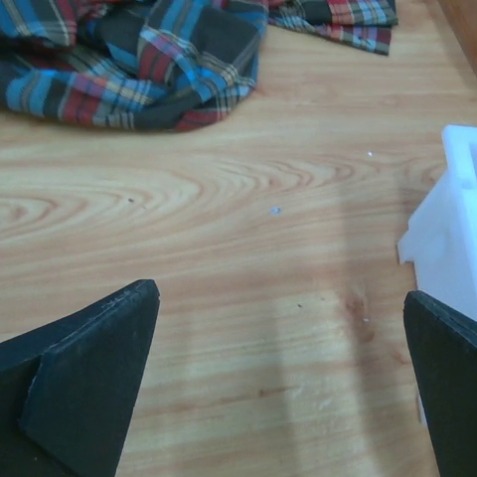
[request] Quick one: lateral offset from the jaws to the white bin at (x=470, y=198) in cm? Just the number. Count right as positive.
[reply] 8.3
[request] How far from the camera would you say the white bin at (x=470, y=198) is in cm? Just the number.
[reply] 18.9
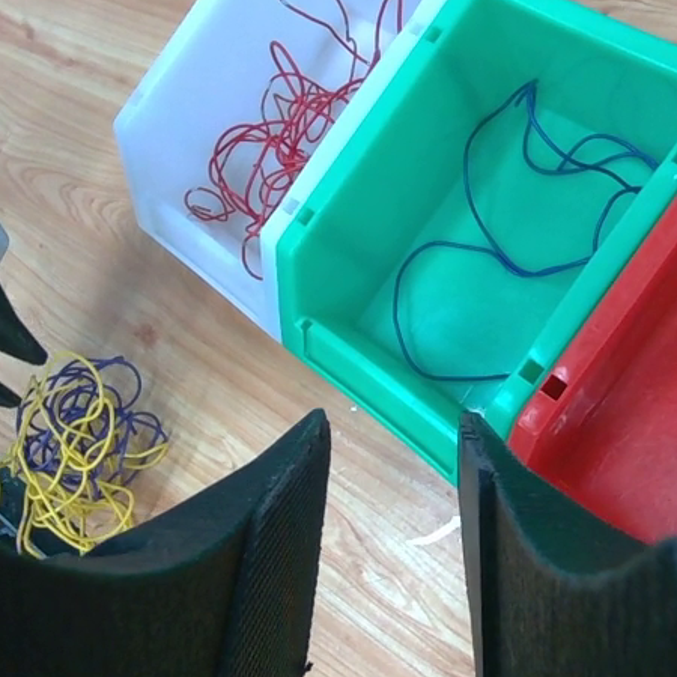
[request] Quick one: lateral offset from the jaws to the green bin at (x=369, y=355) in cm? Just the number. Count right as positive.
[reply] -1.7
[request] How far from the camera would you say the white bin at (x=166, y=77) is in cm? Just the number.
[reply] 30.8
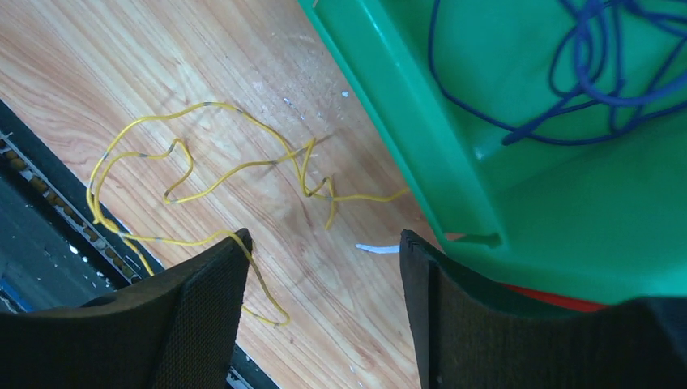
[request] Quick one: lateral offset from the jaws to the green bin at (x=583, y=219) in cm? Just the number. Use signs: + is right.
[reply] 7.6
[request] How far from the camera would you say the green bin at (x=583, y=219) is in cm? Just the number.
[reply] 9.9
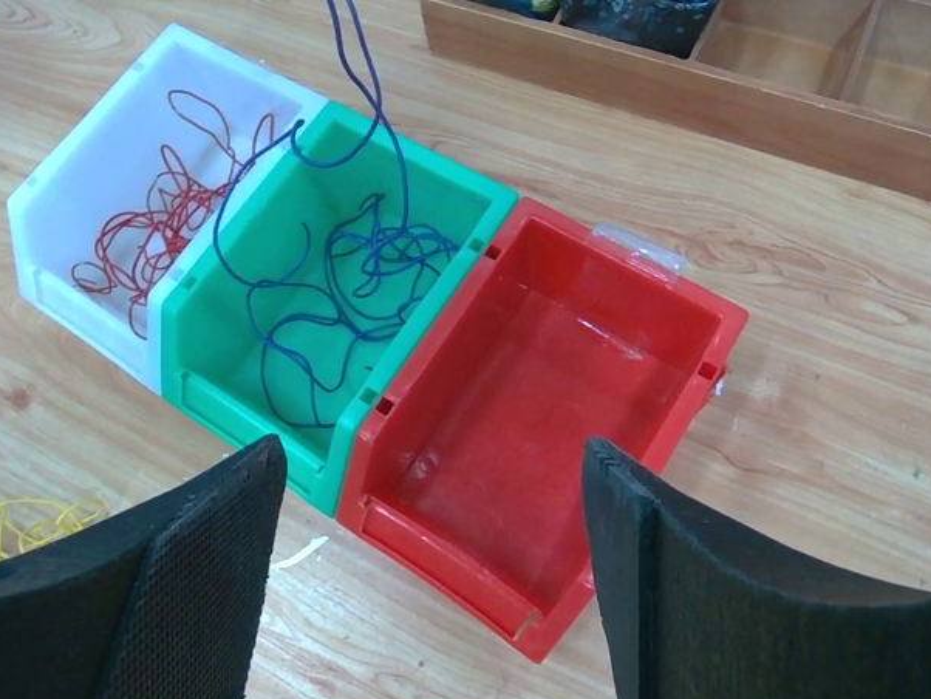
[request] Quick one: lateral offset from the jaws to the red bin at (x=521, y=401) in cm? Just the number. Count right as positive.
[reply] 3.9
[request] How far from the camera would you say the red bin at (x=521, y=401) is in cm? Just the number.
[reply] 37.0
